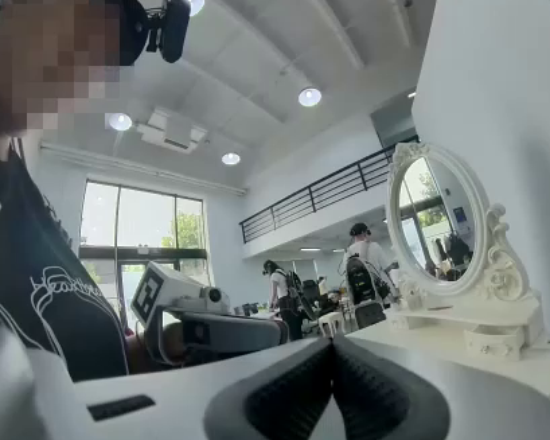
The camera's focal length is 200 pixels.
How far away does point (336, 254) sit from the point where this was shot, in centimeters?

620 centimetres

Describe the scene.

A bright, high-ceilinged room has large windows, round ceiling lights and an upper level with a black railing. A person in a dark top is close by on the left, and an ornate white oval mirror stands on a white table at right. In the background, people wearing backpacks stand near cluttered tables, and dark gripper jaws show at the bottom.

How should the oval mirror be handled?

Gently, by its frame, avoiding the glass.

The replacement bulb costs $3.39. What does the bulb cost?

$3.39

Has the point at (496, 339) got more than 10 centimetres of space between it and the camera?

yes

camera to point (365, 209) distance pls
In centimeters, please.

438 centimetres

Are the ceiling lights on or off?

On.

